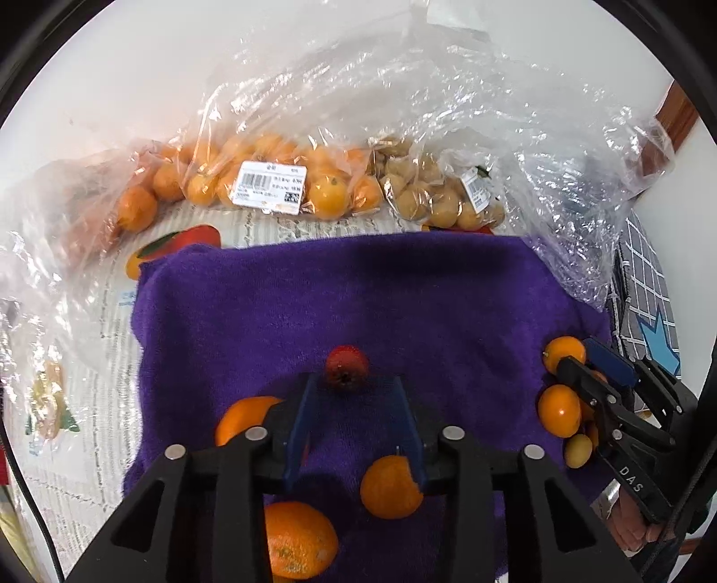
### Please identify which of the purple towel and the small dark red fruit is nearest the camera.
The small dark red fruit

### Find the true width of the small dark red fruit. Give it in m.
0.022 metres

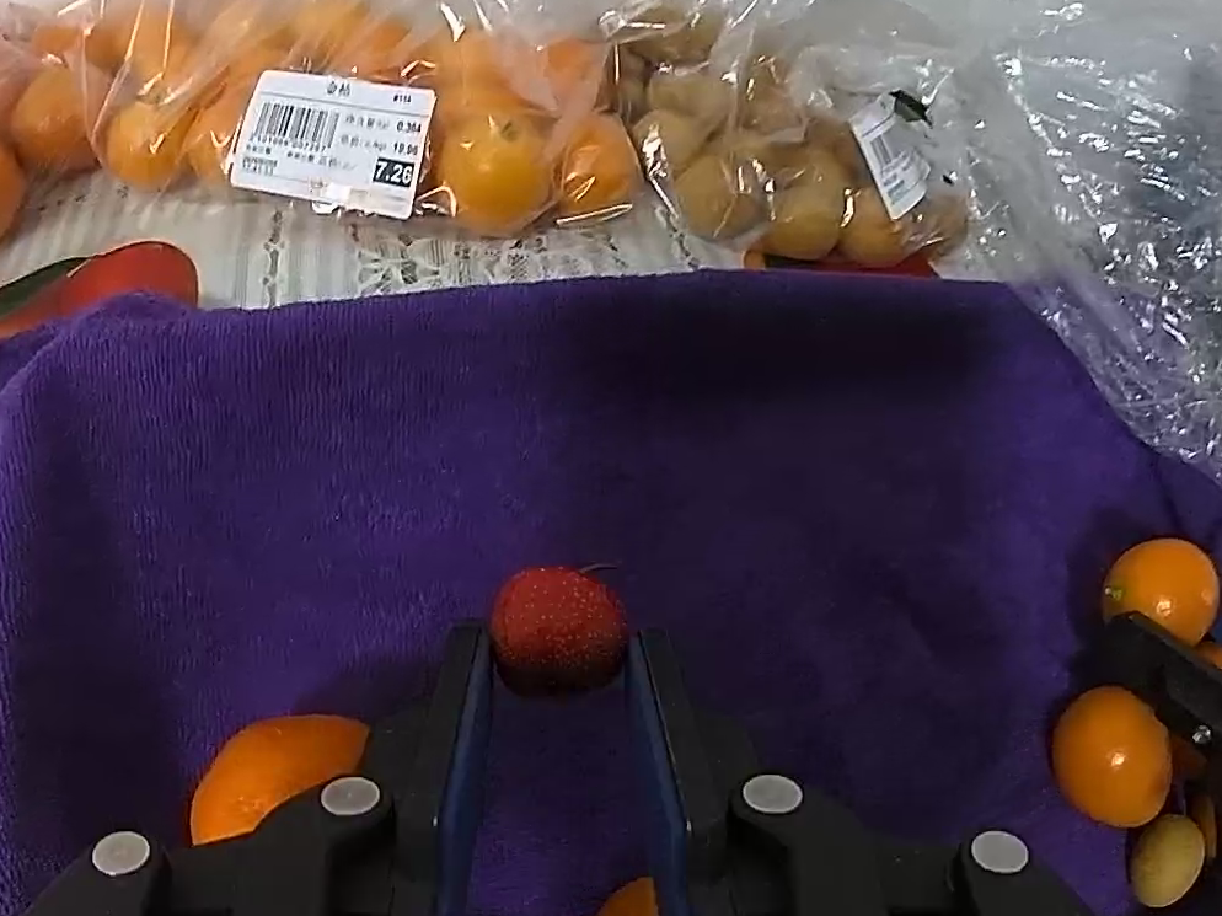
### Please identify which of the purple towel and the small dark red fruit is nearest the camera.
The small dark red fruit

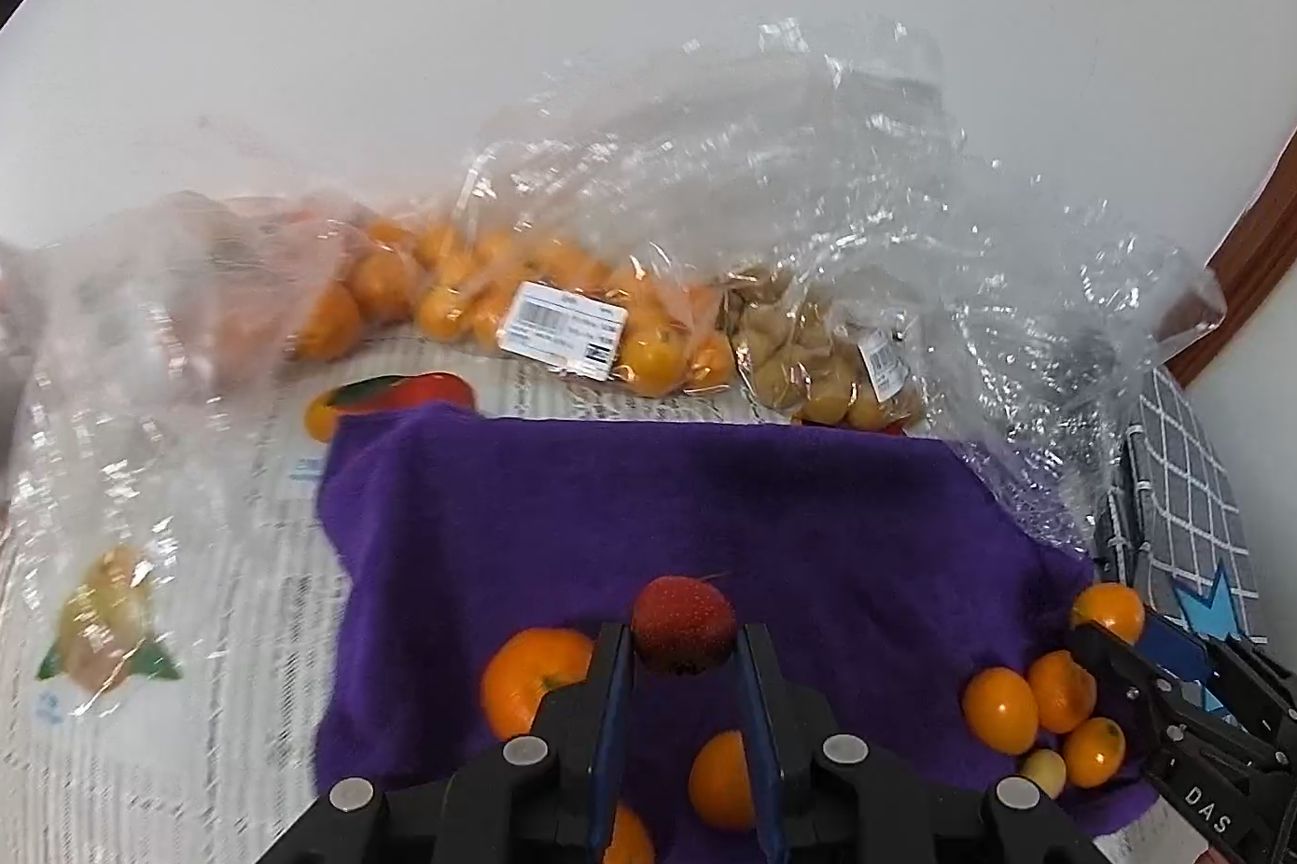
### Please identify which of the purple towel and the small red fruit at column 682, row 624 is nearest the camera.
The small red fruit

